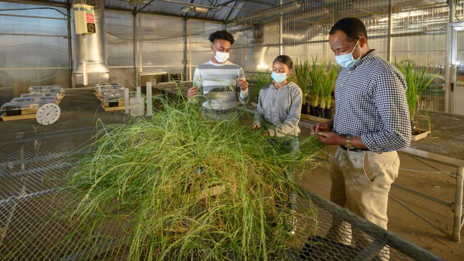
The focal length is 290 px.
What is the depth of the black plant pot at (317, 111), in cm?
284.2
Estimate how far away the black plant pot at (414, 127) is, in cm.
200.6
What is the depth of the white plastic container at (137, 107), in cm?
216.3
